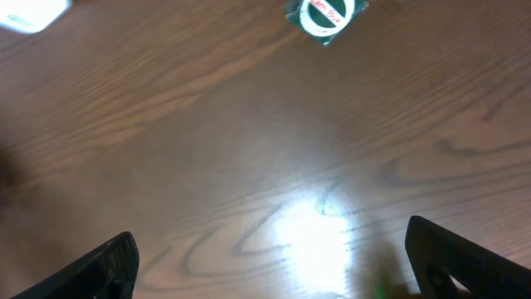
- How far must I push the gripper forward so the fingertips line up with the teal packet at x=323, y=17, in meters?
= 0.249
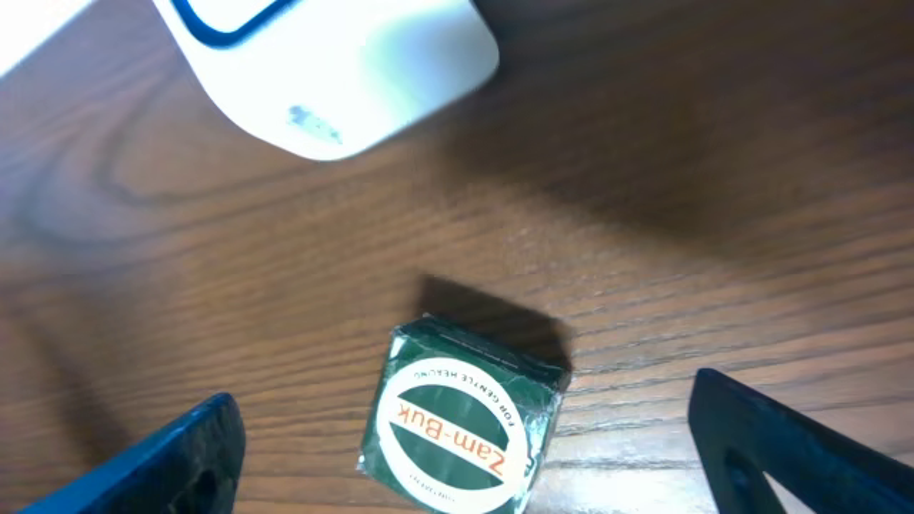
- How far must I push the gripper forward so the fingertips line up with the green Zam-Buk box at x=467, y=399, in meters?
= 0.051
